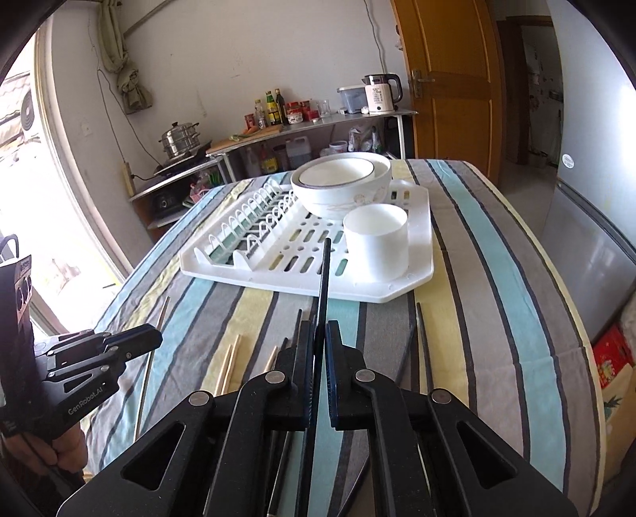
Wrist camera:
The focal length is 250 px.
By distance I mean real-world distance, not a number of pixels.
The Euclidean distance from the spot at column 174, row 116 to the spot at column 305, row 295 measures 188 cm.
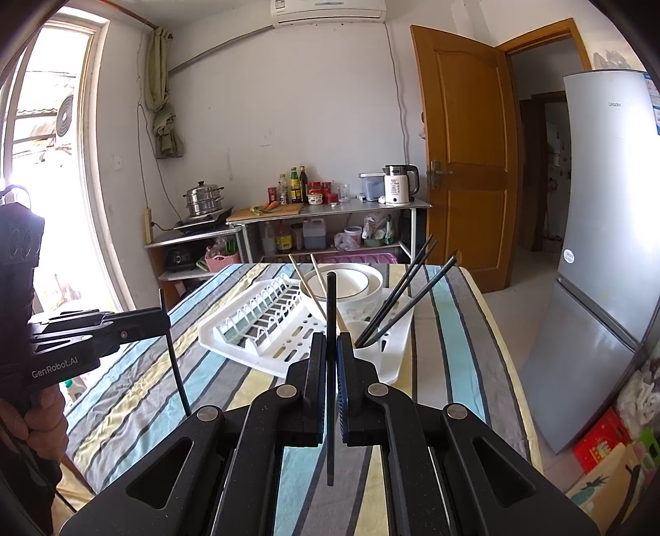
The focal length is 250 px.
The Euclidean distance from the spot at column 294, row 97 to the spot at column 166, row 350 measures 178 cm.
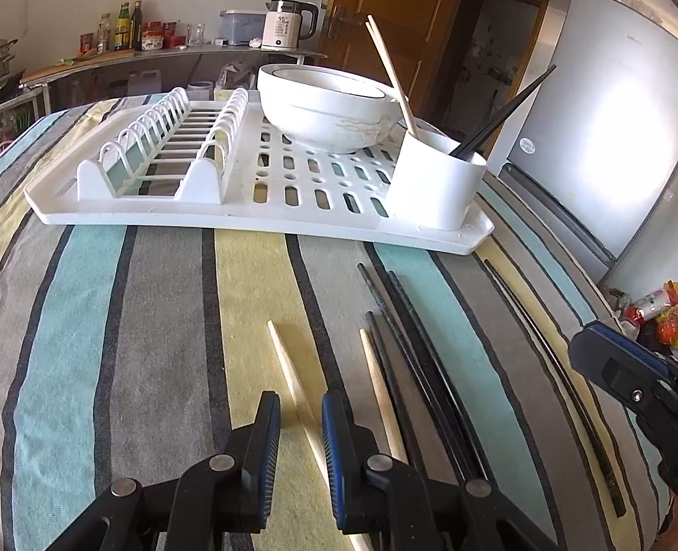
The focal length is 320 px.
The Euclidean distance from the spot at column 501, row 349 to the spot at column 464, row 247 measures 8 cm.
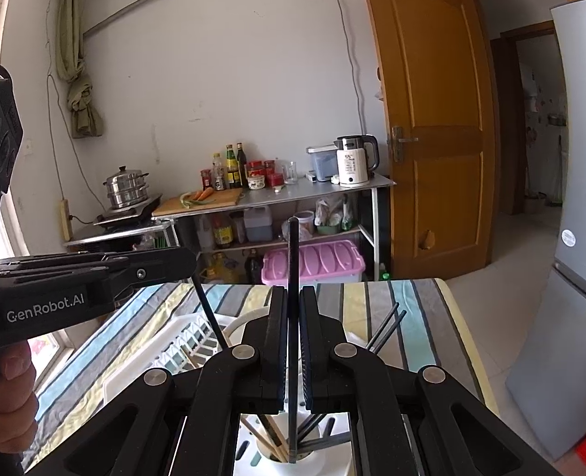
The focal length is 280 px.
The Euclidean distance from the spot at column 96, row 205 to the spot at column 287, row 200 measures 136 cm.
